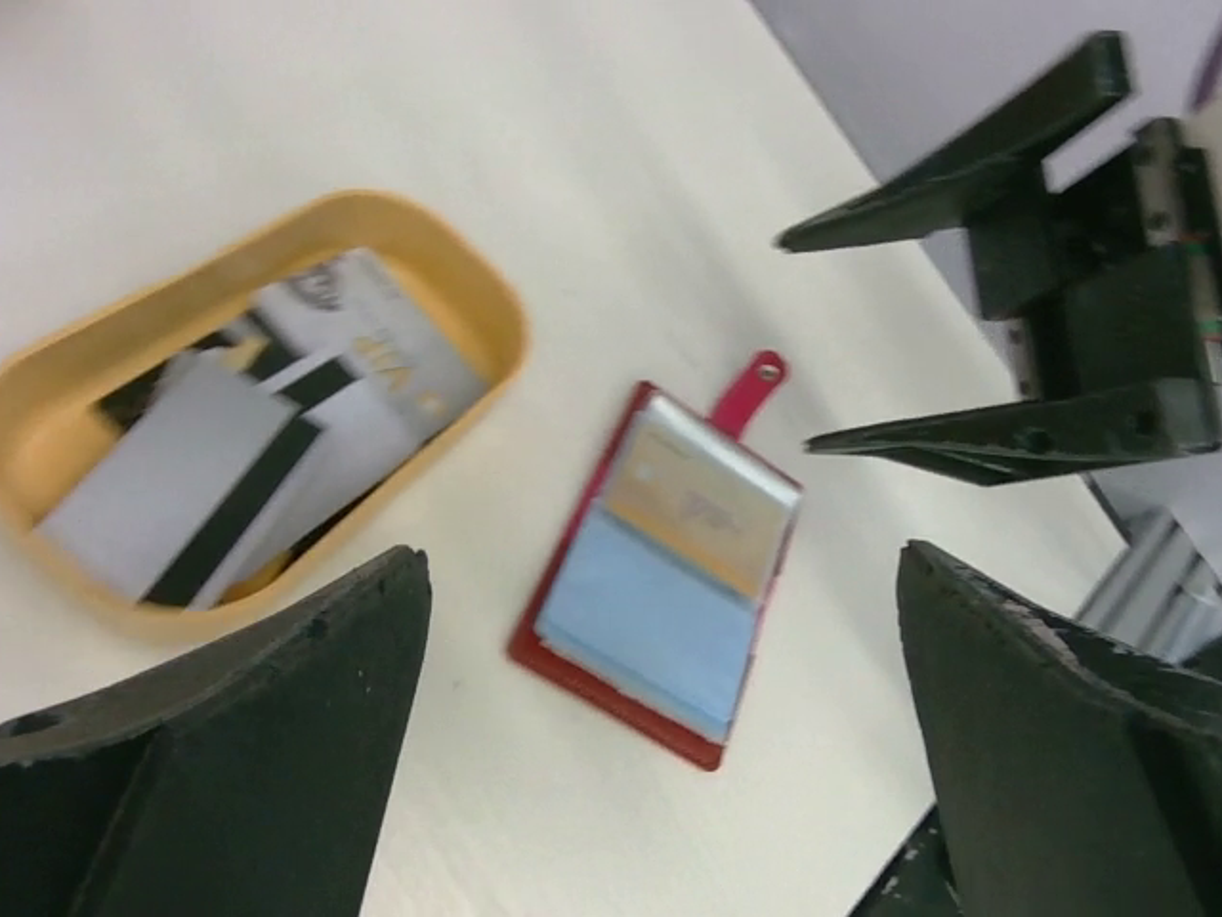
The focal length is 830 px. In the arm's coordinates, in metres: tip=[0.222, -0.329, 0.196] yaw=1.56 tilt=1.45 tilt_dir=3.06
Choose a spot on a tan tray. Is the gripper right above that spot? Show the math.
Tan tray: at (42, 438)
Spot straight below the gripper: (400, 755)
Error right in the picture: about -0.132 m
Error up in the picture: about 0.083 m
Picture right, in the arm's axes = (cos(yaw), sin(yaw)) = (cos(1.56), sin(1.56)) = (0.011, 1.000)
Picture up, in the arm's axes = (-sin(yaw), cos(yaw)) = (-1.000, 0.011)
Move = error right * picture right + error up * picture up = -0.132 * (0.011, 1.000) + 0.083 * (-1.000, 0.011) = (-0.084, -0.131) m
New position = tip + move = (0.222, -0.329) + (-0.084, -0.131) = (0.138, -0.460) m
Length of the move = sqrt((-0.084)^2 + (-0.131)^2) = 0.156 m
Lined up (within 0.02 m)? 0.156 >= 0.02, so no
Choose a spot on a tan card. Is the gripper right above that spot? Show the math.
Tan card: at (684, 495)
Spot straight below the gripper: (400, 755)
Error right in the picture: about 0.108 m
Error up in the picture: about 0.125 m
Picture right, in the arm's axes = (cos(yaw), sin(yaw)) = (cos(1.56), sin(1.56)) = (0.011, 1.000)
Picture up, in the arm's axes = (-sin(yaw), cos(yaw)) = (-1.000, 0.011)
Move = error right * picture right + error up * picture up = 0.108 * (0.011, 1.000) + 0.125 * (-1.000, 0.011) = (-0.124, 0.109) m
New position = tip + move = (0.222, -0.329) + (-0.124, 0.109) = (0.098, -0.220) m
Length of the move = sqrt((-0.124)^2 + 0.109^2) = 0.165 m
Lined up (within 0.02 m)? 0.165 >= 0.02, so no
